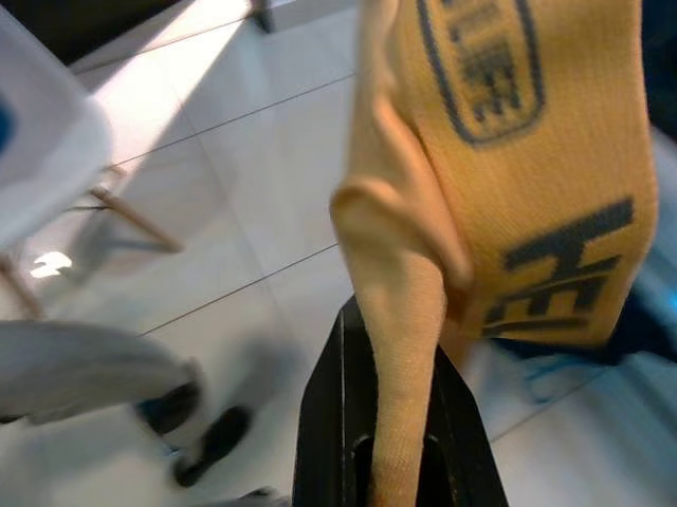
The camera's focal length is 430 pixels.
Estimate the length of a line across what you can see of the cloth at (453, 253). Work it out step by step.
True span ≈ 6.3 cm
Endpoints: (343, 253), (646, 253)
Span in pixels = 646 − 343 = 303 px
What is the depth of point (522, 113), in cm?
7.4
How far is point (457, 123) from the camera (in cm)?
7.8
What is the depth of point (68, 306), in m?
0.981
